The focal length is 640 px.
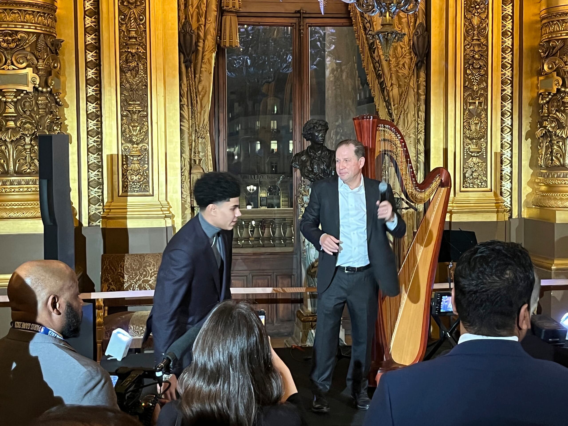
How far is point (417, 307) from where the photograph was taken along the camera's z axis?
3943 millimetres

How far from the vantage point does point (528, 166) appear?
6.02m

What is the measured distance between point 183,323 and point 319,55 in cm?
408

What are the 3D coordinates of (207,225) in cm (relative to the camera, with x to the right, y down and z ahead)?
(-33, 5, 274)

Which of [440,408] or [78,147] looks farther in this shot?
[78,147]

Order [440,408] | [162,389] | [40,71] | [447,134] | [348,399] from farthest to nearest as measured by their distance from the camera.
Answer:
[447,134] > [40,71] > [348,399] > [162,389] > [440,408]

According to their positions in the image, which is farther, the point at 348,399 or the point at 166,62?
the point at 166,62

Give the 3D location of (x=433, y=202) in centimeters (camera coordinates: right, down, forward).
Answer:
(97, -7, 416)

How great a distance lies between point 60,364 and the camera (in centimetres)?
195

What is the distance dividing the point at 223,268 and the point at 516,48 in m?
4.27

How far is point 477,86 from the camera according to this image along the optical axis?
577cm

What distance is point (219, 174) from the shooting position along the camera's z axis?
9.21 feet

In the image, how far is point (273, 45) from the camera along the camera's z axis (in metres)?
6.04

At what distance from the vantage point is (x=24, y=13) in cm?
479

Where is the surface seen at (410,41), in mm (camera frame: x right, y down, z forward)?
(1149, -1557, 5785)

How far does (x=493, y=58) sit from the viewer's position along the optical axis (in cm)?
578

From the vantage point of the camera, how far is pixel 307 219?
395cm

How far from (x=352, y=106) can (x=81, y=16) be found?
2.60 meters

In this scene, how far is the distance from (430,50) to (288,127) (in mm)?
1480

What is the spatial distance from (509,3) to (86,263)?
443 cm

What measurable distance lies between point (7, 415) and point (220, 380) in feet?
2.36

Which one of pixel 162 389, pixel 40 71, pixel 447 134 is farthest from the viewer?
pixel 447 134

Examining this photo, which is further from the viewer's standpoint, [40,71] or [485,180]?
[485,180]
